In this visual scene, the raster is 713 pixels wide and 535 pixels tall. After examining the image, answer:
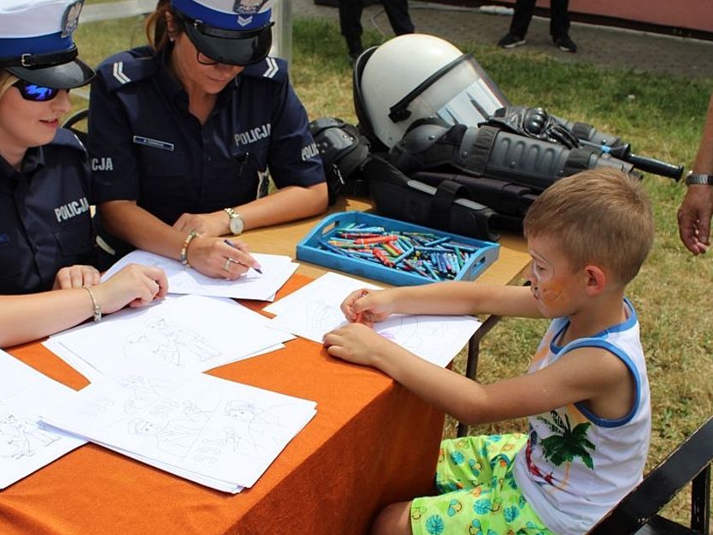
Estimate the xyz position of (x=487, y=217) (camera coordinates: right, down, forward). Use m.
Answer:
(0.34, -0.13, 2.22)

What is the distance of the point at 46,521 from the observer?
119 cm

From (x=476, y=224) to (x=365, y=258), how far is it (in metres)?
0.32

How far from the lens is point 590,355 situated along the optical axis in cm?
153

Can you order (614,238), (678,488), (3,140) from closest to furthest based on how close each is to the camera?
(678,488)
(614,238)
(3,140)

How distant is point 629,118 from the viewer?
5.90 m

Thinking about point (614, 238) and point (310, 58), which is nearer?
point (614, 238)

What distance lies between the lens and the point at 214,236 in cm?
214

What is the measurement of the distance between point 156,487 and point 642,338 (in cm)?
257

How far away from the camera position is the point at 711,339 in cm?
347

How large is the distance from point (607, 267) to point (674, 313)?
233 centimetres

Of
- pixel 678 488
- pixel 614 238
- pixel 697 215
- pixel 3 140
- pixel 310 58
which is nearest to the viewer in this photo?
pixel 678 488

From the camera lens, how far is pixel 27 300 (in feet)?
5.51

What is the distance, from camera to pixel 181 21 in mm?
2114

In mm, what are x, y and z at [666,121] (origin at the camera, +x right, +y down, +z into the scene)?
(2114, -996, 5831)

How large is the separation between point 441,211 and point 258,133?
1.91 feet

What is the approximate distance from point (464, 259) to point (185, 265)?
2.28 feet

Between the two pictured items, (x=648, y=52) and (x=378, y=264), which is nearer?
(x=378, y=264)

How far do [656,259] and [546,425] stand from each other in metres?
2.69

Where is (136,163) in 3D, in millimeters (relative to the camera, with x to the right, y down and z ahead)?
(-602, -284, 2276)

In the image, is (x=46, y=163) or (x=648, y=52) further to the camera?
(x=648, y=52)

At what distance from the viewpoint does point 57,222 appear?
199 centimetres

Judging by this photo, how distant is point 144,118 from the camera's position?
2246 millimetres
